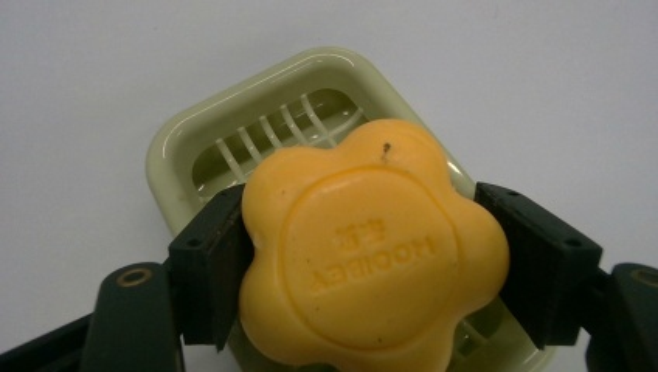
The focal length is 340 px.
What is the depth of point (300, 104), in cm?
12.8
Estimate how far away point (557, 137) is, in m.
0.148
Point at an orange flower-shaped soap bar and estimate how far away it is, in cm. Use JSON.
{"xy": [382, 258], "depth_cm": 6.5}
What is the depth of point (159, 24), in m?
0.162
